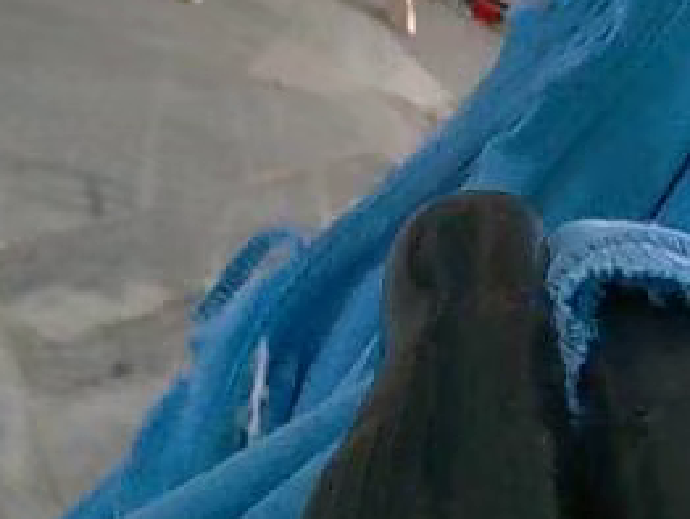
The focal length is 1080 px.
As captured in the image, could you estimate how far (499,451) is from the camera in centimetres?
6.1

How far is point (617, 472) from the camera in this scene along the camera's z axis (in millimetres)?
61

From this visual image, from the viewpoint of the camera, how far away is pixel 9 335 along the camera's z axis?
1.100m

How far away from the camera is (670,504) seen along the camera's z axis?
0.059 m

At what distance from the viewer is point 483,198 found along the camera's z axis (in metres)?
0.083

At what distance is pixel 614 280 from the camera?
2.81 inches

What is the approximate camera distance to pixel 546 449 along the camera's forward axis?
0.203 feet

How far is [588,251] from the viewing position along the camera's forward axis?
0.074m

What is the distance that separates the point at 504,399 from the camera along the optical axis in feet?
0.209
